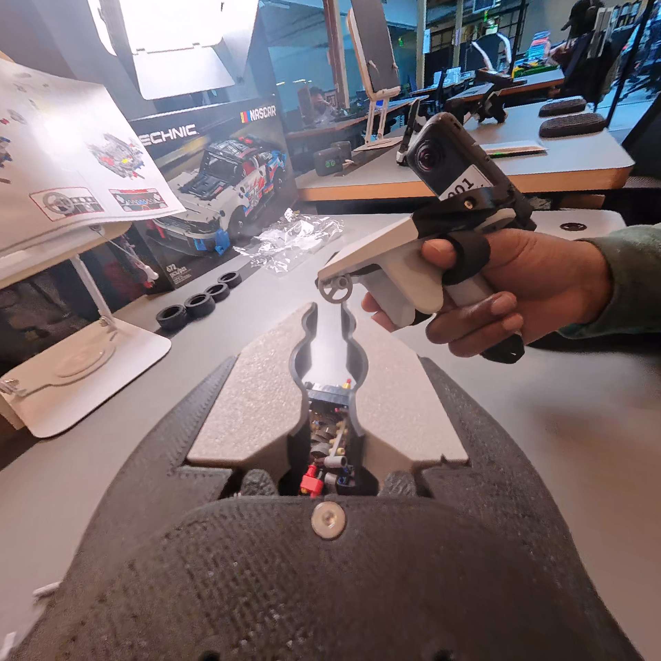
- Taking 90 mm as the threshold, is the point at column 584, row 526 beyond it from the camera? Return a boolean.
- true
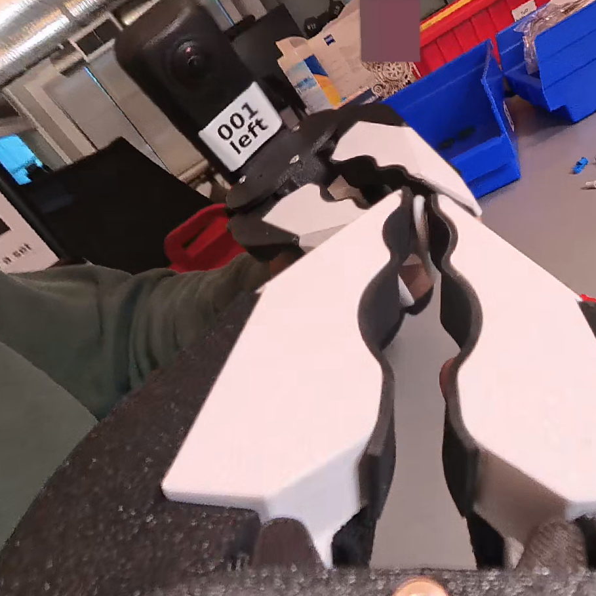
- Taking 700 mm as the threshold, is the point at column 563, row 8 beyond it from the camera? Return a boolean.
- false
